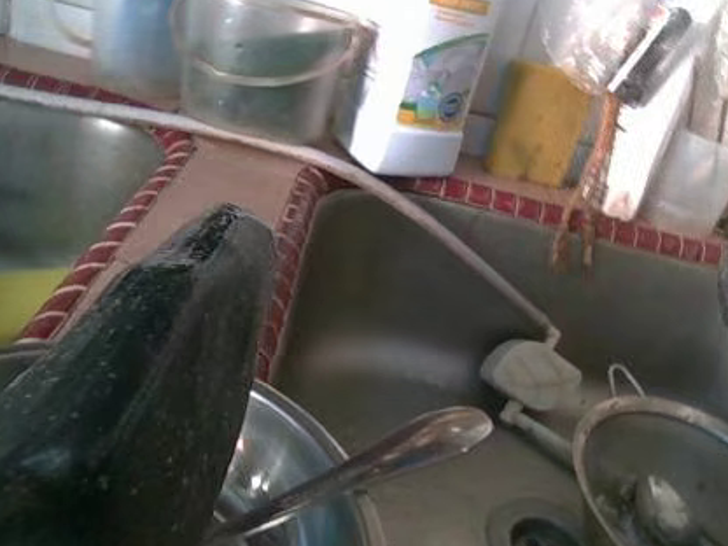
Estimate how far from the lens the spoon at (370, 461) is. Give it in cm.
18.7 cm
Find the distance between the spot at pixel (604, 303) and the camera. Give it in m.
0.541 m
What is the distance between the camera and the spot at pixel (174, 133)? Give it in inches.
18.4 in
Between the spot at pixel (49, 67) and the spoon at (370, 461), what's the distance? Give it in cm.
43.9 cm
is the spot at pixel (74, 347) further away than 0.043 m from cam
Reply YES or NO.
YES
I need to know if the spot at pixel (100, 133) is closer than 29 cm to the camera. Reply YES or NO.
NO
